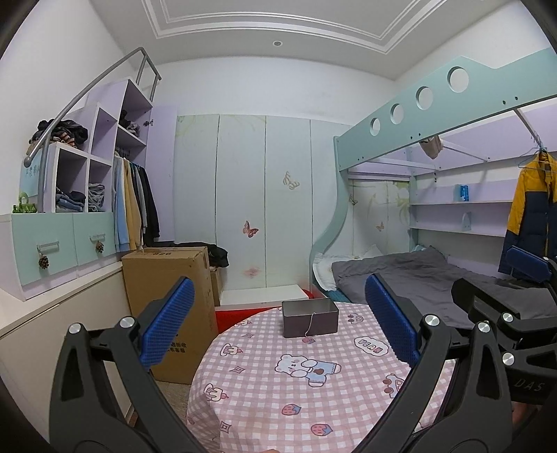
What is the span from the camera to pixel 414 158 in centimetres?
189.2

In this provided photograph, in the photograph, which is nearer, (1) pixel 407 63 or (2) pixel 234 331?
(2) pixel 234 331

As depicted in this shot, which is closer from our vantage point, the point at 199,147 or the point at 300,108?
the point at 199,147

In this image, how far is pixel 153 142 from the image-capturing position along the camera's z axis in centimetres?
145.3

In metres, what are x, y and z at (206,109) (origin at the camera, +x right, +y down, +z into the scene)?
(-0.630, -0.914, 1.635)

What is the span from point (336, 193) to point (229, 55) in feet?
5.620

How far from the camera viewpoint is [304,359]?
1.276 feet

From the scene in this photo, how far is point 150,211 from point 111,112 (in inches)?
30.26

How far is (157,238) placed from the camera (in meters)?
1.451

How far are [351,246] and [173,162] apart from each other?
66.89 inches

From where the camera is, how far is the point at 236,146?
167.7cm

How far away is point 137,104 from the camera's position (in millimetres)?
1295

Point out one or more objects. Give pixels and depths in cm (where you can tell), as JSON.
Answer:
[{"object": "small grey metal box", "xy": [310, 318], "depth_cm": 48.7}, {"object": "low white counter", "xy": [52, 314]}, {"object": "pink checked cloth", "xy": [279, 394], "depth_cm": 28.3}, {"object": "wardrobe wall", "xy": [265, 202], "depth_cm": 172.5}, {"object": "tall cardboard box", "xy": [200, 325], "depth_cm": 94.9}]

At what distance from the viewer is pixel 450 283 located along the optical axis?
100.9 centimetres

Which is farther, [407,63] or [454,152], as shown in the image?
[407,63]

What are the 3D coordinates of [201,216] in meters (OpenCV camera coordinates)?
(-0.621, 0.010, 1.627)

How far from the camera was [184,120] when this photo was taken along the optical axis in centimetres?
158.4

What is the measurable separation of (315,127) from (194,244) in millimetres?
1411
